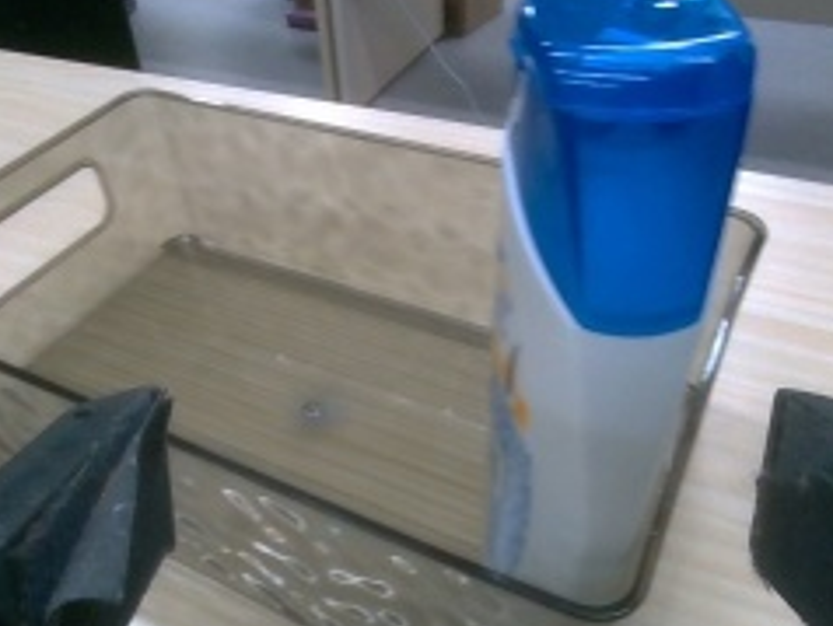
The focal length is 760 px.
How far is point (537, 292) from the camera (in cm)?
12.4
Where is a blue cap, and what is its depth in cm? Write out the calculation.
Pixel: (631, 43)
Endpoints: (512, 148), (740, 148)
Size in pixels = 740 - 512 = 228 px
Physical size ~ 3.3 cm
Depth = focal length * physical size / size in pixels = 760 * 3.3 / 228 = 11.0 cm
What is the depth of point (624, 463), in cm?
13.0
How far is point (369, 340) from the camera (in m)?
0.32
